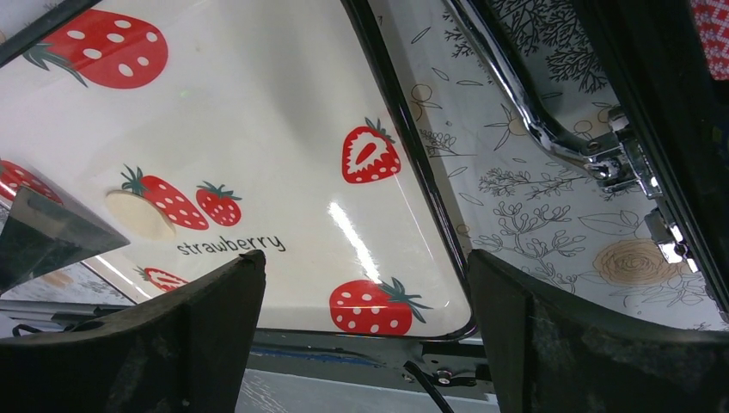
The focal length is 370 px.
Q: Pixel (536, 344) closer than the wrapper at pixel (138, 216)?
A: Yes.
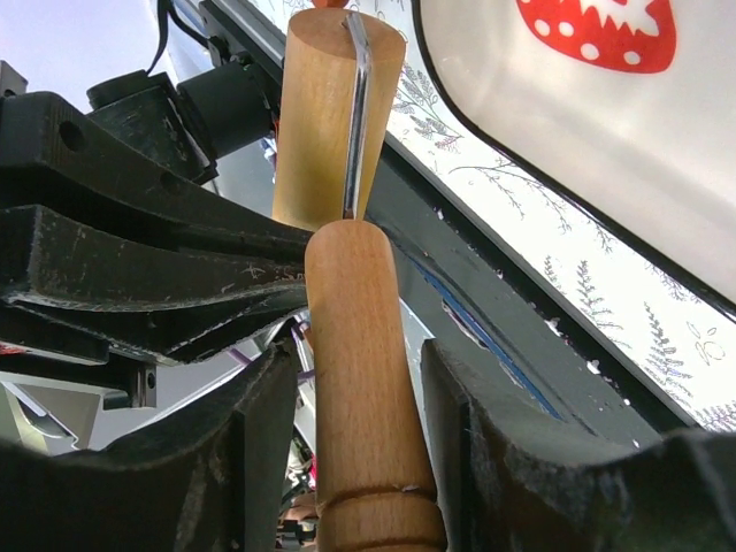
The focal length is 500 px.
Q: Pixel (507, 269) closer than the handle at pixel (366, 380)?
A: No.
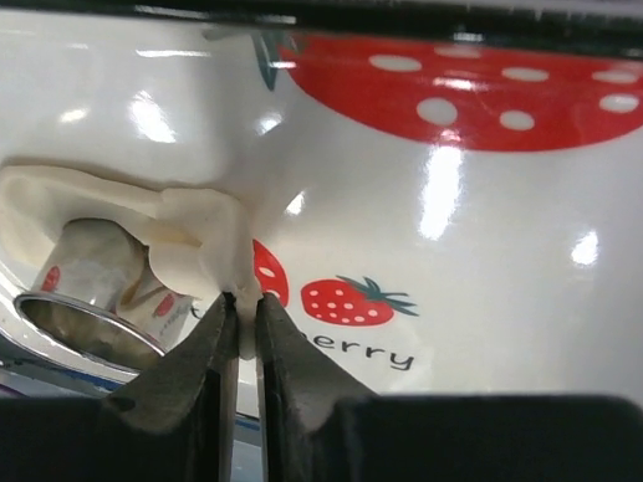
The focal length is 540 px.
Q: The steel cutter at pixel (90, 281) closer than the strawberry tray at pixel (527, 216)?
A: No.
